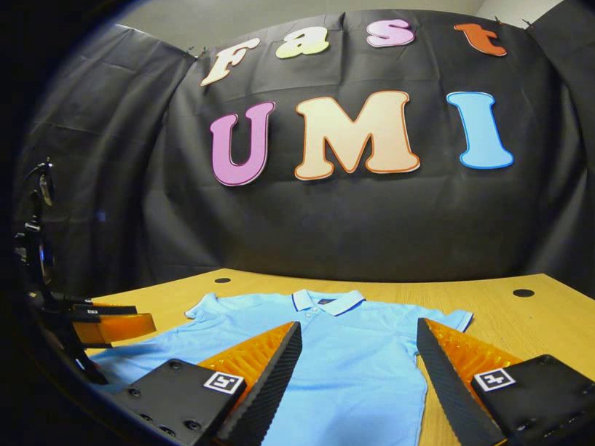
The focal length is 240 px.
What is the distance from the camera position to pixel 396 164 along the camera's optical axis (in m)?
0.563

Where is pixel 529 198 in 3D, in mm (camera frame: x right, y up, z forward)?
(625, 81, 398)

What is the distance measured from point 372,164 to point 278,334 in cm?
56.7

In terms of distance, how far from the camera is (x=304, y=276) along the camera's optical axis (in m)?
0.717

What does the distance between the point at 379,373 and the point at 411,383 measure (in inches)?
1.71

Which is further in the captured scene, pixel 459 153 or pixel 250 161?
pixel 250 161

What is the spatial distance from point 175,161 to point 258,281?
65.8 centimetres

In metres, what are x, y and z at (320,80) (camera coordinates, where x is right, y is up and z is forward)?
(0.040, 0.541, 0.645)

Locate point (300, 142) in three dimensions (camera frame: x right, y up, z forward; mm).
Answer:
(-2, 270, 663)

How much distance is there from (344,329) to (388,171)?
1.509 ft

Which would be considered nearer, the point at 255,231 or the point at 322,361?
the point at 322,361

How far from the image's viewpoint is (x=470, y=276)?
0.496 m

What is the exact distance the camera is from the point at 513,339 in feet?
0.635

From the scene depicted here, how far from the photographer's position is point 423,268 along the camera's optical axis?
55.4cm

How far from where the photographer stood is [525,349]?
156mm

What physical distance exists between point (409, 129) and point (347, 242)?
0.408 metres

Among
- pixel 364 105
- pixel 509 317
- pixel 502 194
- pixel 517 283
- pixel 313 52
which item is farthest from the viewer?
pixel 313 52

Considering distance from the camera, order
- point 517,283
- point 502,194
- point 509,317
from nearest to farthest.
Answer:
1. point 509,317
2. point 517,283
3. point 502,194

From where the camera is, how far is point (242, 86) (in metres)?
0.745

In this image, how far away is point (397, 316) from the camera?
373 mm

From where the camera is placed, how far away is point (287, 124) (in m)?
0.678

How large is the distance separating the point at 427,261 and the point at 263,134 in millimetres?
651

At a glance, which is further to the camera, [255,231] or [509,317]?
[255,231]
